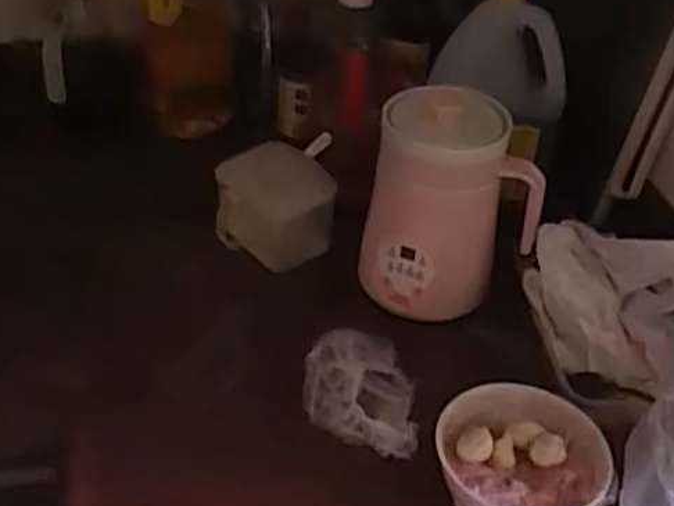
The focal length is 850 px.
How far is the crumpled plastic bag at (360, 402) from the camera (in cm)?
70.7
